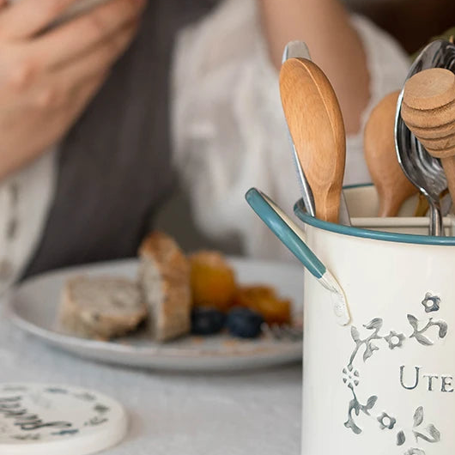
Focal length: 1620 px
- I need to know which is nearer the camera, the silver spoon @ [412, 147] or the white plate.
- the silver spoon
